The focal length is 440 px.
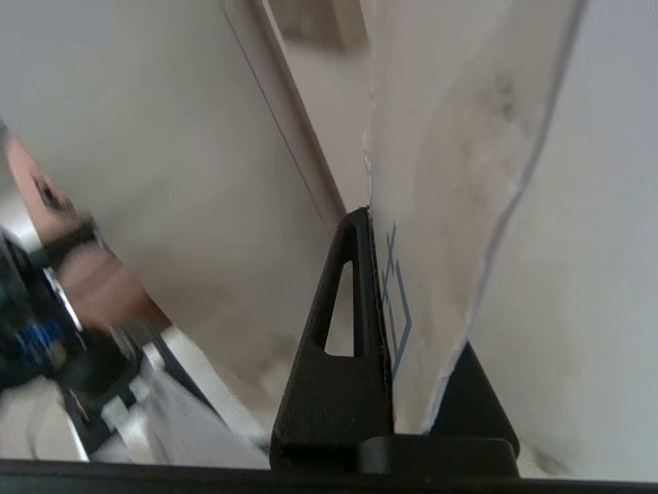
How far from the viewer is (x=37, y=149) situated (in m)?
0.56

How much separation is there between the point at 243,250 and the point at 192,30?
0.40 metres

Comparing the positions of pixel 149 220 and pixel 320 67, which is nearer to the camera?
pixel 320 67

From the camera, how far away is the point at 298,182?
80.3 centimetres

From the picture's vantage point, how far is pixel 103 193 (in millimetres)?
642

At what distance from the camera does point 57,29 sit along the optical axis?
0.49 m

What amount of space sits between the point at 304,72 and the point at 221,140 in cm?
29.5

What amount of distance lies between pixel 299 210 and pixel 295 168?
0.10 meters

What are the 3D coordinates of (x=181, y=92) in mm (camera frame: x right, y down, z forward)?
(-201, -210, 602)

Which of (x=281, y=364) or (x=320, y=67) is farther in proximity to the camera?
(x=281, y=364)

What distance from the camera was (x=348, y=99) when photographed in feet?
1.34

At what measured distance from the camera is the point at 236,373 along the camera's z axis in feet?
3.54

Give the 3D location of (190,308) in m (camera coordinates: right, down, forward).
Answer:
(-0.274, 0.122, 0.876)

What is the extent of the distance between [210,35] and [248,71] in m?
0.07

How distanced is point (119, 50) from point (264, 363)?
2.603ft

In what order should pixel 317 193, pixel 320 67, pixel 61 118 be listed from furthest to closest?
pixel 317 193, pixel 61 118, pixel 320 67

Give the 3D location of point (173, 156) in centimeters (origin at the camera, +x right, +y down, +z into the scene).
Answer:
(-23.3, -13.4, 66.0)

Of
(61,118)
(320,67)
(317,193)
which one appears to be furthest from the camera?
(317,193)

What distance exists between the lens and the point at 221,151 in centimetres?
69.1

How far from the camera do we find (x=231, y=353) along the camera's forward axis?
3.346 ft

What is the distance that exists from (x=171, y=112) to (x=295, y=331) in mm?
624

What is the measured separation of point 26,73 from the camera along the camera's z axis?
503 mm
